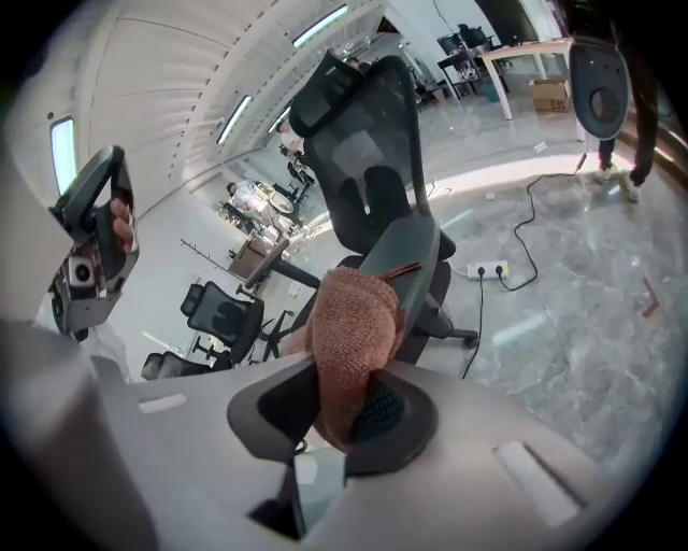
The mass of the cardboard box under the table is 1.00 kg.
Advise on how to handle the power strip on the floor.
Keep it dry and avoid tugging on its cords; unplug them by gripping the plugs.

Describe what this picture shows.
A fisheye view from a gripper shows it holding a reddish-brown cloth in front of a black mesh office chair, in a bright room with a shiny grey floor, more chairs, tables and people in the background.

please estimate depth for the surface at column 255, row 292
I'd say 3.17 metres.

From the camera, how far is the surface at column 459, row 364?
It's roughly 0.54 metres from the lens.

What is the distance between the camera and the surface at column 229, row 226?
It's about 3.31 metres away.

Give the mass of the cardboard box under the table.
The cardboard box has a mass of 1.00 kg.

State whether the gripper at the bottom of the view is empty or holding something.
The gripper is holding something between its jaws.

what is distance of the office chair at pixel column 361, row 179 to the camera
Somewhere near 0.48 metres.

